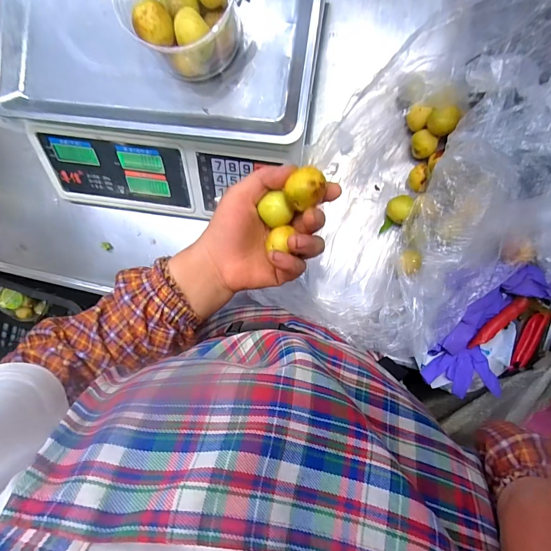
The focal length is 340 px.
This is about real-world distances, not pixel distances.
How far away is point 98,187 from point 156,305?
0.255m

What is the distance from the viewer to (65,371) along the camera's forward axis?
0.903 feet

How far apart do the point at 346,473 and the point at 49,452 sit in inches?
5.48

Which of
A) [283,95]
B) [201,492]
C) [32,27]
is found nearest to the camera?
[201,492]

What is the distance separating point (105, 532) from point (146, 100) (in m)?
0.391

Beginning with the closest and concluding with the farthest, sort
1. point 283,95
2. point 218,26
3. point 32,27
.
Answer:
point 218,26 < point 283,95 < point 32,27

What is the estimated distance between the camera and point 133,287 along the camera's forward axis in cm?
30.0

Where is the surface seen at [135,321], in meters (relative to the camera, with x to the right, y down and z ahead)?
(-0.119, 0.041, 0.287)

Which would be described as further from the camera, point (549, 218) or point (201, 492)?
point (549, 218)

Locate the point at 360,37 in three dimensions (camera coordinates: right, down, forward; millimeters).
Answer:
(112, -305, 467)

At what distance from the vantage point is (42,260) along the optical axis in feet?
1.685

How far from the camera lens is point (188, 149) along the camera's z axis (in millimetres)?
403

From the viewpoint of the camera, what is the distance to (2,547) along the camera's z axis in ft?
0.385

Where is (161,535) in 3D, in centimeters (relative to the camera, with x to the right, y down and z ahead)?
(-4.4, 10.2, 12.2)

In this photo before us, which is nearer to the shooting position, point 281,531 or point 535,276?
point 281,531

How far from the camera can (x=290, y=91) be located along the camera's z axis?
36.2 centimetres

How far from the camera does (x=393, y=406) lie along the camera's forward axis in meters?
0.210

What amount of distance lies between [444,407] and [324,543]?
392 mm

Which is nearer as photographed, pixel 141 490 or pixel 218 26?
pixel 141 490

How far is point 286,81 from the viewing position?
1.203 feet

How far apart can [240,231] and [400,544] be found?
24.1 cm

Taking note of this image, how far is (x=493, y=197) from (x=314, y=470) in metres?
0.311

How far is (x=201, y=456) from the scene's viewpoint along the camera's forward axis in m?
0.145
